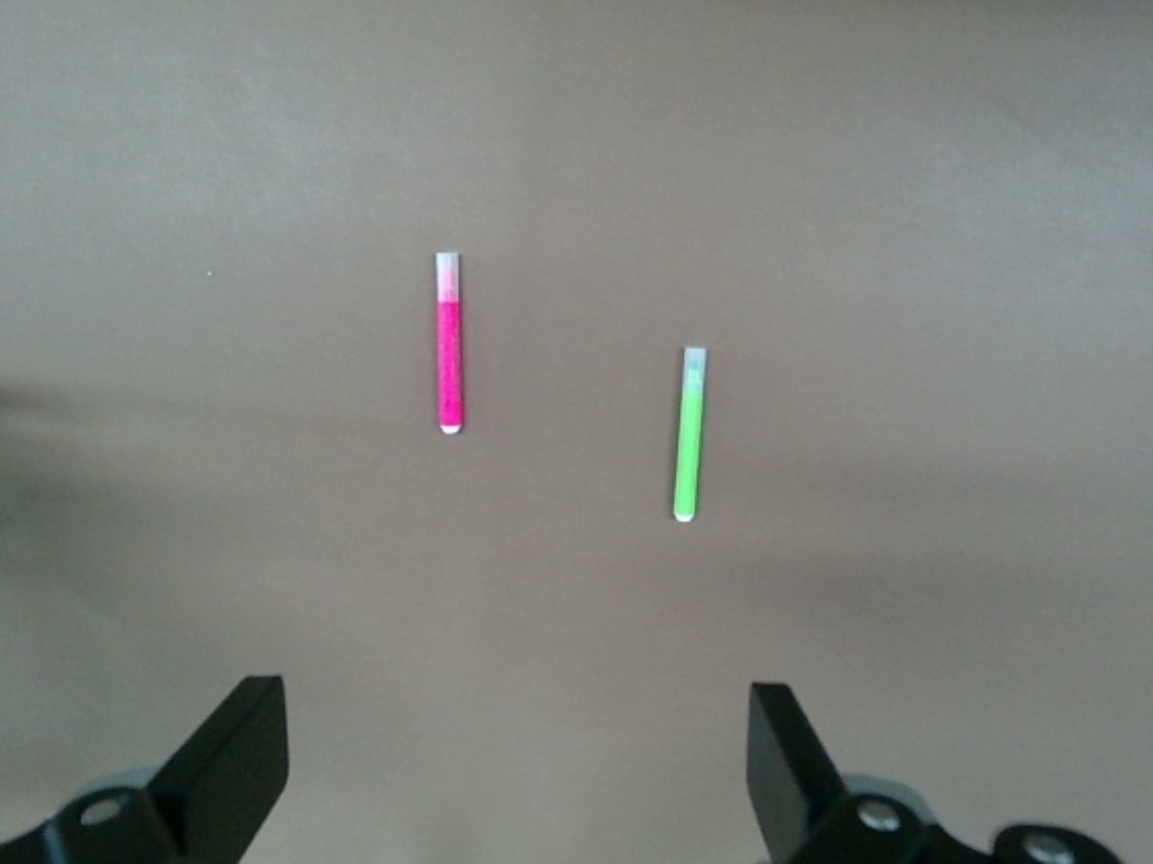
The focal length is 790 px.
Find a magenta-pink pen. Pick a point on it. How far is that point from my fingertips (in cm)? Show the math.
Where the fingertips would meet: pixel (525, 701), depth ≈ 16.4 cm
Magenta-pink pen: pixel (447, 259), depth ≈ 57.5 cm
Ahead = object depth − fingertip depth = 57.5 − 16.4 = 41.1 cm
Right of the fingertips ≈ -8.4 cm
Down from the fingertips ≈ -17.3 cm
Total distance = √(ahead² + right² + down²) = √(41.1² + (-8.4)² + (-17.3)²) = 45.4 cm
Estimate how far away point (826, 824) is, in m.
0.105
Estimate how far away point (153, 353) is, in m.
0.591
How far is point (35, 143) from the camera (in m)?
0.565
